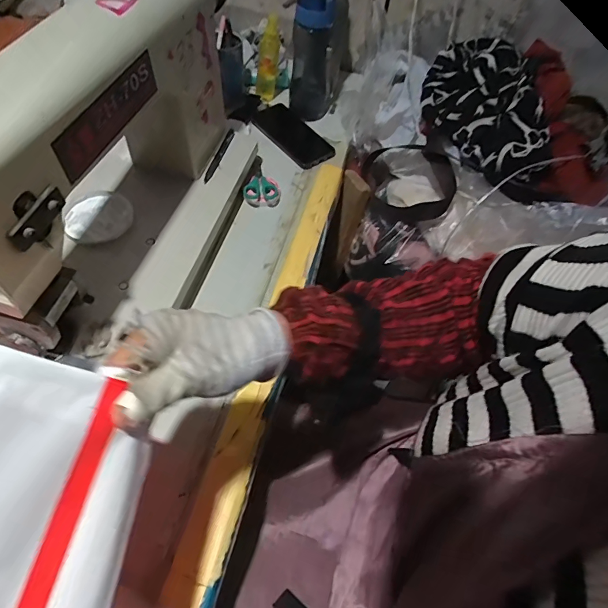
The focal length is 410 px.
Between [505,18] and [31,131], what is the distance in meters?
0.89

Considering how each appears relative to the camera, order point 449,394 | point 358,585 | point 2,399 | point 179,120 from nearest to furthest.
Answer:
point 2,399, point 449,394, point 358,585, point 179,120

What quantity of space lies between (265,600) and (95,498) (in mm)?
351

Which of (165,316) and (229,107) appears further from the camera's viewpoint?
(229,107)

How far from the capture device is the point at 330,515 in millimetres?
550

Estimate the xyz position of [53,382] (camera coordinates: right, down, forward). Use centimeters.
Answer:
(-13.9, 4.3, 22.8)

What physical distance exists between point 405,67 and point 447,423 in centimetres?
78.1

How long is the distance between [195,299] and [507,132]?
583mm

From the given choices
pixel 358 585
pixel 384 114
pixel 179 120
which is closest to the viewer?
pixel 358 585

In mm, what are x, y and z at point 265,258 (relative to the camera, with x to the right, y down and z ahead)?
(-57, -68, 614)

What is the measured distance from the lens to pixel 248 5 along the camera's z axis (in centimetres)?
100.6

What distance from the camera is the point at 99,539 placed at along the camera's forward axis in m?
0.24

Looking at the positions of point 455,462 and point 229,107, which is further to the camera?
point 229,107

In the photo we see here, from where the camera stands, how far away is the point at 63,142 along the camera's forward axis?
0.35 m

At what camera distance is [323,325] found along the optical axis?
0.31 meters

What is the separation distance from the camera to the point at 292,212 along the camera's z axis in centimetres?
68.4

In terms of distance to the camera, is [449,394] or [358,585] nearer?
[449,394]

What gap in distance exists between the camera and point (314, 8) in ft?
2.14

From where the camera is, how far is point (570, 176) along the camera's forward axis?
0.71 m

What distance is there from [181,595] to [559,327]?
41.3 centimetres

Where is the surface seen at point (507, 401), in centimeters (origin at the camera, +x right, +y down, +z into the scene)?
(14.0, 6.7, 28.2)

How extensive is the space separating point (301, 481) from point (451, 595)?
0.34 metres

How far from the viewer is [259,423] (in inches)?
19.34
